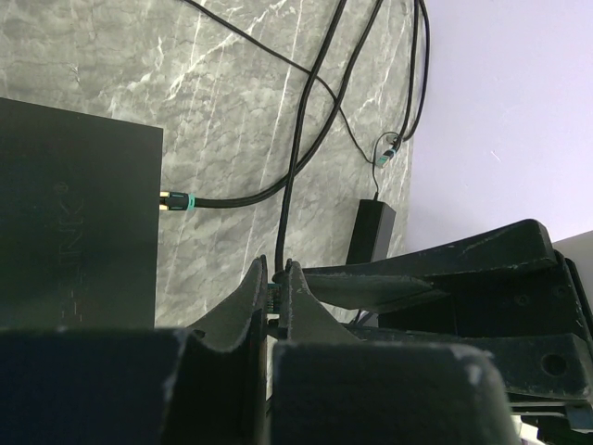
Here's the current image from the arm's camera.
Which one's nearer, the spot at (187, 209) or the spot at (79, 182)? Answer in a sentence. Between the spot at (187, 209) and the spot at (79, 182), the one more in the foreground is the spot at (79, 182).
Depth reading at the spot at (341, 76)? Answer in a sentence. The distance between the camera and the spot at (341, 76) comes out to 16.5 inches.
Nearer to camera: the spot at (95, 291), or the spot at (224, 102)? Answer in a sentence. In the comparison between the spot at (95, 291) and the spot at (224, 102), the closer to the camera is the spot at (95, 291).
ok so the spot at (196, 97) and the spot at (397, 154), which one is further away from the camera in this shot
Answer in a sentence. Between the spot at (196, 97) and the spot at (397, 154), the one lying at greater depth is the spot at (397, 154).
